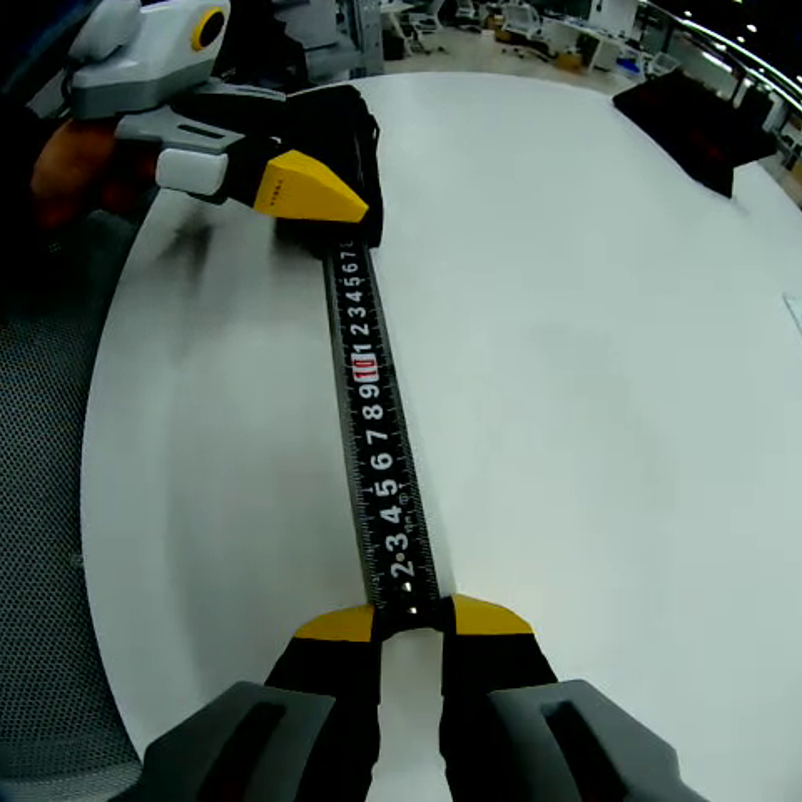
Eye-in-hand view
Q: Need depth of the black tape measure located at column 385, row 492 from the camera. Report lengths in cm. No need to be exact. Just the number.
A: 12
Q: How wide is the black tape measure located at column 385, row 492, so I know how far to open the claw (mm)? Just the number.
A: 21
